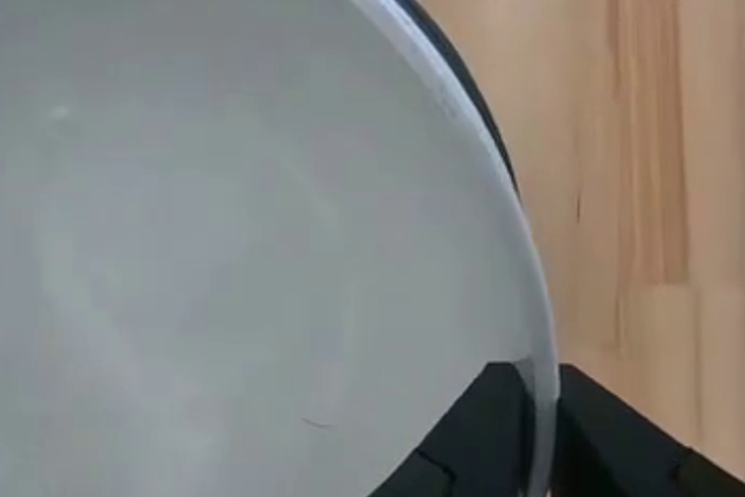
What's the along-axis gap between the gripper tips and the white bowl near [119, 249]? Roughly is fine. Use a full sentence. The along-axis distance from the fingertips to the white bowl near [119, 249] works out to 4 centimetres.
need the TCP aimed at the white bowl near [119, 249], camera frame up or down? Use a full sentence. From the wrist cam's viewpoint, getting the tool on the white bowl near [119, 249] means going up.
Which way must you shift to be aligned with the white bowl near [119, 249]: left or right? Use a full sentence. The white bowl near [119, 249] is positioned to the gripper's left.
